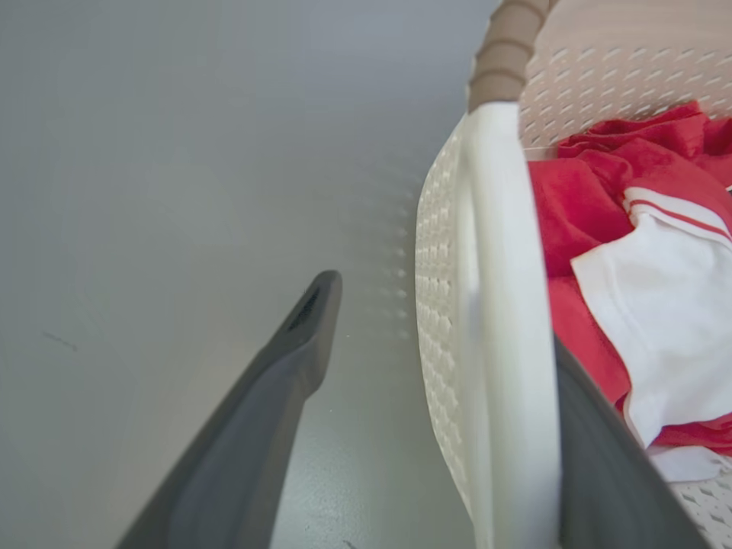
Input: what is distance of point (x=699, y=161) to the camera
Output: 17.8 centimetres
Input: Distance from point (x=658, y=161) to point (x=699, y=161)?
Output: 3.7 centimetres
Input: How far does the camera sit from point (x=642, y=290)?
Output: 15.3 centimetres
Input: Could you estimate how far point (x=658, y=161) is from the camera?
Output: 16.7 centimetres
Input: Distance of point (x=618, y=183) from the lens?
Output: 16.6 centimetres
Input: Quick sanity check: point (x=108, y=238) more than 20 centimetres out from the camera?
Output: Yes
